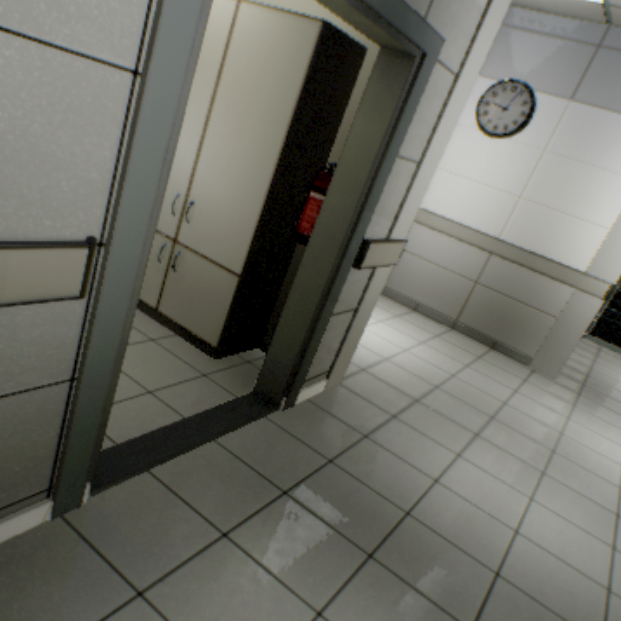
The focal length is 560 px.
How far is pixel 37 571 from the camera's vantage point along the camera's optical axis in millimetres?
1764

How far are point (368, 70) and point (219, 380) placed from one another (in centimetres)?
217

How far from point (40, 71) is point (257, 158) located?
2191 millimetres

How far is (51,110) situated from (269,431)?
7.41 feet

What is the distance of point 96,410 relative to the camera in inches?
76.3

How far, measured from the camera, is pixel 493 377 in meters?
5.75

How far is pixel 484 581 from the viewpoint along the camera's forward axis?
2.67 m

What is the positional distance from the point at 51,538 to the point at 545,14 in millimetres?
6622

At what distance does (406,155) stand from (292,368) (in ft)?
4.54

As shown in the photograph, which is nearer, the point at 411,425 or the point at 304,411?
the point at 304,411

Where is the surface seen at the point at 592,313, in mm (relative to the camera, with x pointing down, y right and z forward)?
(71, 2890, 6221)

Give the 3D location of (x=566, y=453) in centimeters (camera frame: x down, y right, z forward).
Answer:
(116, 199, 457)

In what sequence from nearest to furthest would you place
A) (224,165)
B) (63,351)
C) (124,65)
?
(124,65), (63,351), (224,165)

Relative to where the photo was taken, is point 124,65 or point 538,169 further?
point 538,169

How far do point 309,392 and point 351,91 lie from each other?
1.95 meters

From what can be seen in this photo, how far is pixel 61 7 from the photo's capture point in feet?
4.18

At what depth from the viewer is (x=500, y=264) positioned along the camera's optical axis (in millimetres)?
6625

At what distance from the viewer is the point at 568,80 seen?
6192mm

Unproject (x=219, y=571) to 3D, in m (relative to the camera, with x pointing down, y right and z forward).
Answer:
(1.04, -0.37, 2.09)

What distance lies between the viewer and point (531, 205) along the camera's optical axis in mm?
6434

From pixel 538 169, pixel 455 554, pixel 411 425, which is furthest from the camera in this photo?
pixel 538 169

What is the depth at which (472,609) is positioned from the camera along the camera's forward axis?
246 cm

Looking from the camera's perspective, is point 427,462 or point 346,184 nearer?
point 346,184
